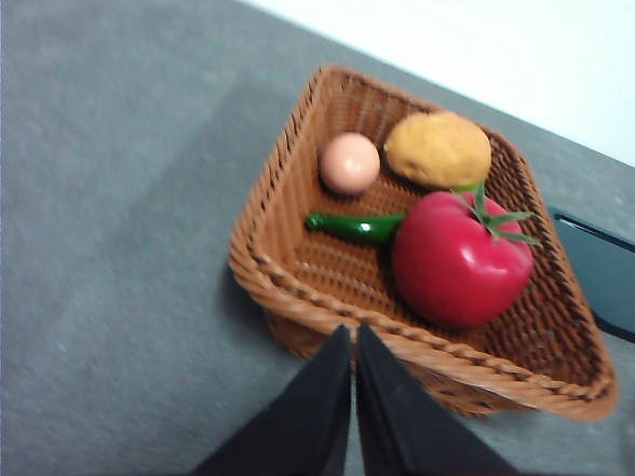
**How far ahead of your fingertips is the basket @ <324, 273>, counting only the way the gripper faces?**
Around 16.0 cm.

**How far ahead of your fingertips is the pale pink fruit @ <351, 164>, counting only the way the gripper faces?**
Around 22.7 cm.

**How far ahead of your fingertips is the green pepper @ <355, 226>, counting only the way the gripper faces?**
Around 18.9 cm.

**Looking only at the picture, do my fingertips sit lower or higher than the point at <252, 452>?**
Higher.

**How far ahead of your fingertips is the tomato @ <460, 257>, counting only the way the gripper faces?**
Around 12.5 cm.

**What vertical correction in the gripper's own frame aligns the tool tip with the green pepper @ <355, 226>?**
Down 4.3 cm.

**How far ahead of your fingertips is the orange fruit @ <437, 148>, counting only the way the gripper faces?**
Around 26.9 cm.

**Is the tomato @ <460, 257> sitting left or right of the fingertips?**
Right.

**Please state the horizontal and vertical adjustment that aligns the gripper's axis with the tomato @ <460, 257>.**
Right 5.4 cm / down 3.5 cm.

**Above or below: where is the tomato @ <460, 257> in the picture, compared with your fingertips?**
Above.

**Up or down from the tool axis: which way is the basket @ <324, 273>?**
Down.

